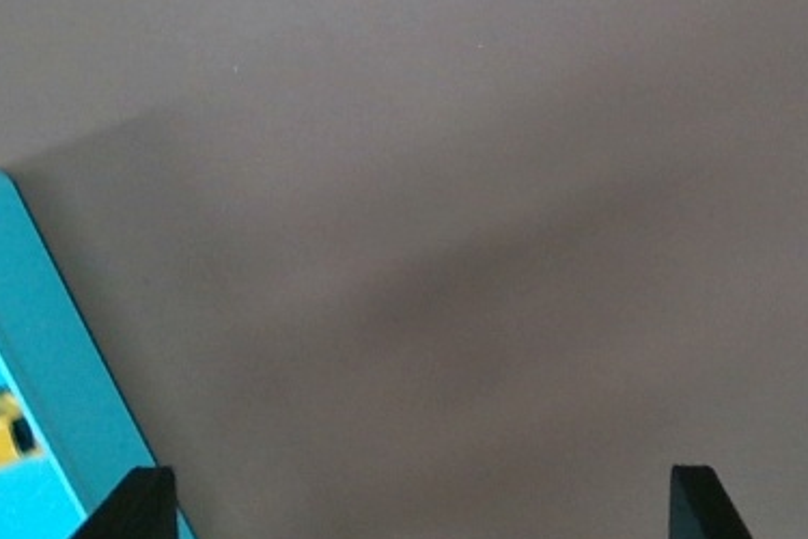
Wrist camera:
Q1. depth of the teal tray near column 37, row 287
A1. It's about 49.8 cm away.

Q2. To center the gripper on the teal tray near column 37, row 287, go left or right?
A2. From what I can see, left.

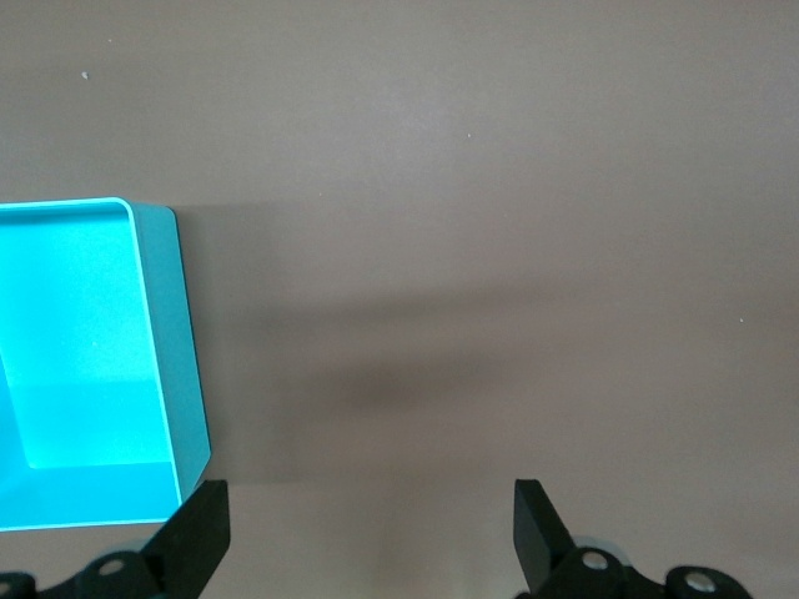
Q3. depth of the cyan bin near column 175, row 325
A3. It's about 49.8 cm away.

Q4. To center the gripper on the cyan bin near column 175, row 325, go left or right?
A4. From what I can see, left.

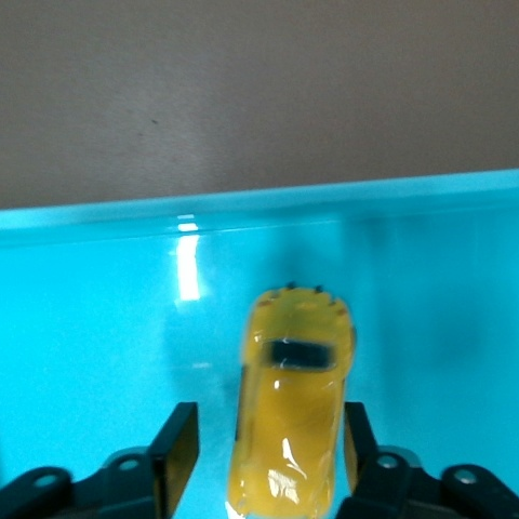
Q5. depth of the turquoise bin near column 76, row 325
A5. It's about 18.8 cm away.

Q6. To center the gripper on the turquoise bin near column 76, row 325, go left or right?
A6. From what I can see, left.

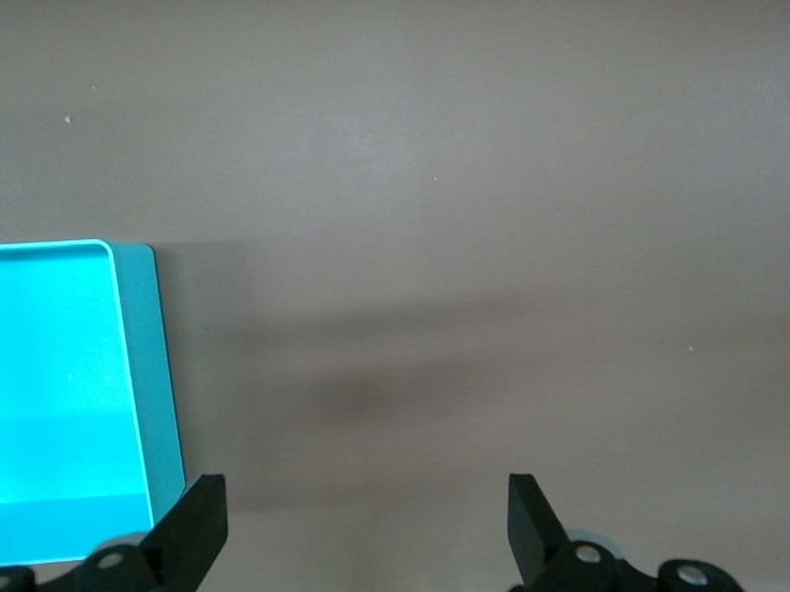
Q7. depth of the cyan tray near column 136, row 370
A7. It's about 46.4 cm away.

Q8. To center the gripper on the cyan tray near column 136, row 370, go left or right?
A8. From what I can see, left.

